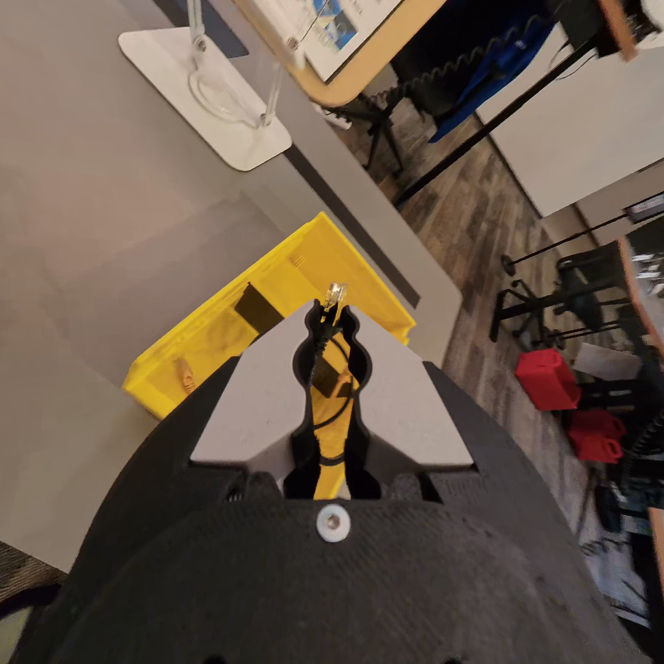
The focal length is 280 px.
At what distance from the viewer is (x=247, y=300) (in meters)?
0.336

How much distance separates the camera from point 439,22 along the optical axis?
59.43 inches

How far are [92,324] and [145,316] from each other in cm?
4.6

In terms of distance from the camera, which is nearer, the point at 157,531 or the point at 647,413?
the point at 157,531

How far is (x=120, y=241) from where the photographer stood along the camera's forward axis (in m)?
0.319

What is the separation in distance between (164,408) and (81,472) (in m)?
0.089

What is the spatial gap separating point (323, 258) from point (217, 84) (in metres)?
0.338

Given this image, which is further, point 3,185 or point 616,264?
point 616,264

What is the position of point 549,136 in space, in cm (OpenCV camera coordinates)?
(265.5, -238.5, 339.7)

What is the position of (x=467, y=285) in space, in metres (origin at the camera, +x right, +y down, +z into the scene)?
(1.113, -0.385, 2.290)

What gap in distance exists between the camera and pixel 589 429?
2499 millimetres

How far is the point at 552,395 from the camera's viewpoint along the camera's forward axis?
2.218 m

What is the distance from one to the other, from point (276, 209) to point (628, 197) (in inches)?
225.96

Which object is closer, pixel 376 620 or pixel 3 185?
pixel 376 620

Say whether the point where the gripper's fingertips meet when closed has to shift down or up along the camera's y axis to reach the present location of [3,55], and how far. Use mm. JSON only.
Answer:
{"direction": "up", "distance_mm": 285}

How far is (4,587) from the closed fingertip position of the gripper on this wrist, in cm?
104.4

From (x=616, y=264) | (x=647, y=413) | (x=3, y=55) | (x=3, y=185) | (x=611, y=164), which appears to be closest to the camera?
(x=3, y=185)

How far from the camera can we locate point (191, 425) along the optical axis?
7.1cm

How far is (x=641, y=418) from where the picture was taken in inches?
94.87

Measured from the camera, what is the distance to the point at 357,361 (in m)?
0.103

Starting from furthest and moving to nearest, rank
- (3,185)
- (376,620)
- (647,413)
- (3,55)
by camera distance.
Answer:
(647,413), (3,55), (3,185), (376,620)

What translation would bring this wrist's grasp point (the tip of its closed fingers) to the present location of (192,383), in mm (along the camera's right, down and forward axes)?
(-156, 72, 157)

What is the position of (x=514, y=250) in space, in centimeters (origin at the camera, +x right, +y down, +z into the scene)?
(208.5, -92.9, 317.8)

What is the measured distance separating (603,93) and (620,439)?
3.572 metres

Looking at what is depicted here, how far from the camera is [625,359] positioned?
255.5cm

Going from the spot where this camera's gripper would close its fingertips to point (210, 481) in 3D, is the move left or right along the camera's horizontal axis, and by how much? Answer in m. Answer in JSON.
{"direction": "left", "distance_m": 0.026}

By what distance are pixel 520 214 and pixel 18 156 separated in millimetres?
4625
